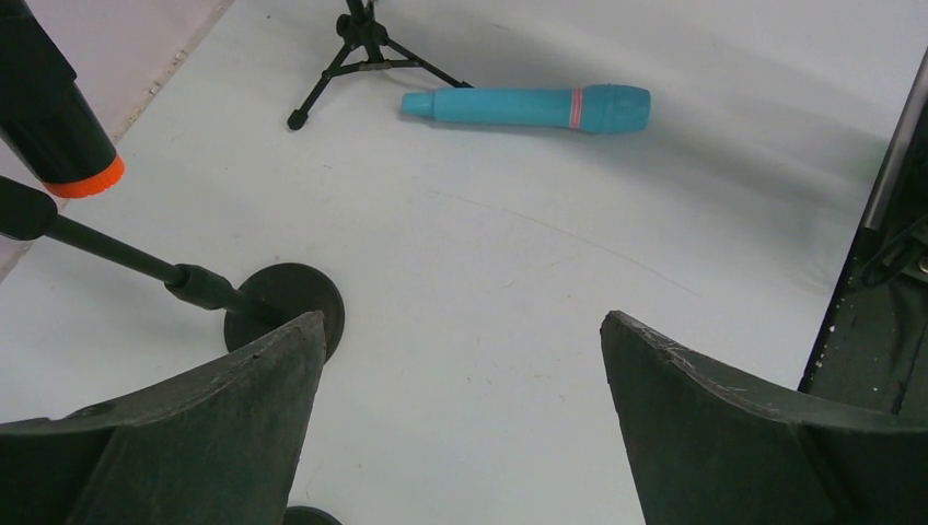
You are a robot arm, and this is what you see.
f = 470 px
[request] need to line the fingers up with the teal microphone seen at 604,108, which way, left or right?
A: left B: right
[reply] B
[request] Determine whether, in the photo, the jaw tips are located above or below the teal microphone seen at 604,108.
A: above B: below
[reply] B
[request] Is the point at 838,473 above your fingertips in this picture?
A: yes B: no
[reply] B
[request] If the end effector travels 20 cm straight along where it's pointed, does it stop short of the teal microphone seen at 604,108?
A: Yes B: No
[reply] A
